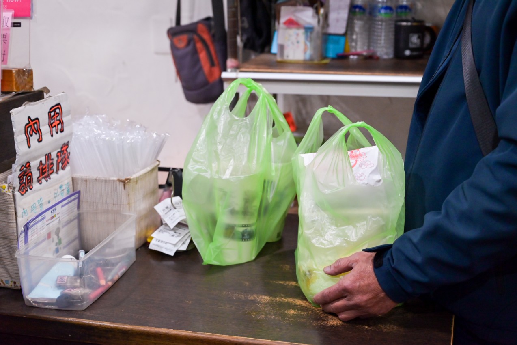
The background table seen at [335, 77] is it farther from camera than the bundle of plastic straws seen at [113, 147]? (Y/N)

Y.

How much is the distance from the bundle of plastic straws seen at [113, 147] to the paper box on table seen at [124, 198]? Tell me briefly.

9 centimetres

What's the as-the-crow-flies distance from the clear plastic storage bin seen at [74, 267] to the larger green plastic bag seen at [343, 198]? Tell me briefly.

It's about 44 centimetres.

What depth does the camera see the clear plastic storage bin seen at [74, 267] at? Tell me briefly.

Roughly 116 centimetres from the viewpoint.

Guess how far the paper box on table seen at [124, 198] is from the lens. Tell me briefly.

It's 128 centimetres away.

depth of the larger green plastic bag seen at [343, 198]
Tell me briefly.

The camera is 113 centimetres from the larger green plastic bag seen at [343, 198].

